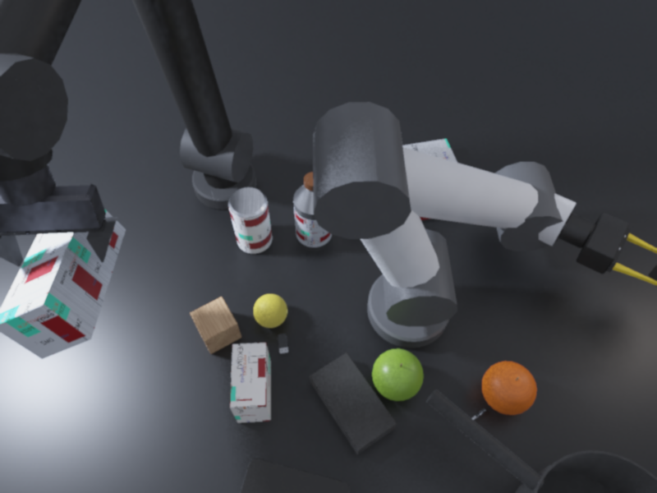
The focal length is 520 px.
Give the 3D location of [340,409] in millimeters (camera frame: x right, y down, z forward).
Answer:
(18, 248, 794)

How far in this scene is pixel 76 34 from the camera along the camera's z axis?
4.368 ft

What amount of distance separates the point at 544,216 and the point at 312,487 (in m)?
0.549

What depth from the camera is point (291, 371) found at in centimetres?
85.6

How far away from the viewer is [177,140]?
113.3 centimetres

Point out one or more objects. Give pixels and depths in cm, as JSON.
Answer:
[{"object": "box", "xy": [58, 292], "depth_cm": 57.8}, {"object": "can", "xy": [250, 219], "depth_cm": 88.5}, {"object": "block", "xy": [216, 324], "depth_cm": 83.7}]

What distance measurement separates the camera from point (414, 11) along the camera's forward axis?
1.401 meters

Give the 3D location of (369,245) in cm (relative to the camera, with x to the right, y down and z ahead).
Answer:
(5.3, -0.2, 67.9)

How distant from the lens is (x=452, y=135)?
3.774ft

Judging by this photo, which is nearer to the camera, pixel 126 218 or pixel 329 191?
pixel 329 191

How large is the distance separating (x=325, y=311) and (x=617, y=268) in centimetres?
47.8

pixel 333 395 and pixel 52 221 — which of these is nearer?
pixel 52 221

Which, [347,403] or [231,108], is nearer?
[347,403]

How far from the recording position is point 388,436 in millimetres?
802

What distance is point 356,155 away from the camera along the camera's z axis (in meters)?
0.549

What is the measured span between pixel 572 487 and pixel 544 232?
39.2 cm

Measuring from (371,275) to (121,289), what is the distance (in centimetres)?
45.1

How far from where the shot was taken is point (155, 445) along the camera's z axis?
79.1 centimetres
